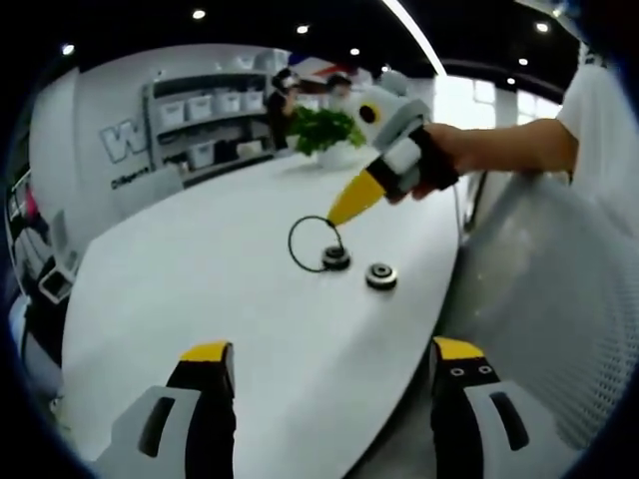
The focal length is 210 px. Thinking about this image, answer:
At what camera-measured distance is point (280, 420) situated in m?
0.13

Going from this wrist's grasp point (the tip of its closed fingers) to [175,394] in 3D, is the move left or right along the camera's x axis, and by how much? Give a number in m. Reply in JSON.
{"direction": "left", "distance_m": 0.061}

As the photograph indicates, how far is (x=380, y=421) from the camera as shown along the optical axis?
0.13 m

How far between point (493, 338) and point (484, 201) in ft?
3.00

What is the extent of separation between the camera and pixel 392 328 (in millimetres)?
214

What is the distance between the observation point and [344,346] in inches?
7.90

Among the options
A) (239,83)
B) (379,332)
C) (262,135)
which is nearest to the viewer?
(379,332)

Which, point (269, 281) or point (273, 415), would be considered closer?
point (273, 415)

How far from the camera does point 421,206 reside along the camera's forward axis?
19.81 inches

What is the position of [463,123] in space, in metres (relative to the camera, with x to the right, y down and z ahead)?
(3.055, -2.728, 3.416)

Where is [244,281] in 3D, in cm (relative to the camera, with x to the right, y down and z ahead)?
(-12.2, 5.4, 29.6)

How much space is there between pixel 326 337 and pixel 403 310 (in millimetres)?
97

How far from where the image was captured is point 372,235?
0.39m

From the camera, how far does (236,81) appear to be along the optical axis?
1.85m

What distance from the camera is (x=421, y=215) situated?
0.46 meters

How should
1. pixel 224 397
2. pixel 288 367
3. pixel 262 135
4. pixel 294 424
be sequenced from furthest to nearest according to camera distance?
pixel 262 135 → pixel 288 367 → pixel 294 424 → pixel 224 397

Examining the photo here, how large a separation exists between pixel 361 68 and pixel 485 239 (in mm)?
4877

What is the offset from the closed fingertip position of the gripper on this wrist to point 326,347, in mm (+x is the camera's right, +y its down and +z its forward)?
(-3, 47, 86)

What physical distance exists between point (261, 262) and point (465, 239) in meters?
0.37

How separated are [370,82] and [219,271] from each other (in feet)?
16.60

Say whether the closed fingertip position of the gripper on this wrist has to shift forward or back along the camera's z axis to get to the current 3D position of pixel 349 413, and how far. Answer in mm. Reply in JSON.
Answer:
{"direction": "forward", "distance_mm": 23}

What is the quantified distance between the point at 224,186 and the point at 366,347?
887 mm

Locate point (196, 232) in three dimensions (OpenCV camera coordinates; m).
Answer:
(-0.325, -0.034, 0.457)

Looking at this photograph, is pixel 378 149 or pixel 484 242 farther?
pixel 484 242

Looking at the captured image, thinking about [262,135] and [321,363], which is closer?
[321,363]

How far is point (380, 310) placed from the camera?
23.8 centimetres

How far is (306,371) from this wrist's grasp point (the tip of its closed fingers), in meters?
0.09
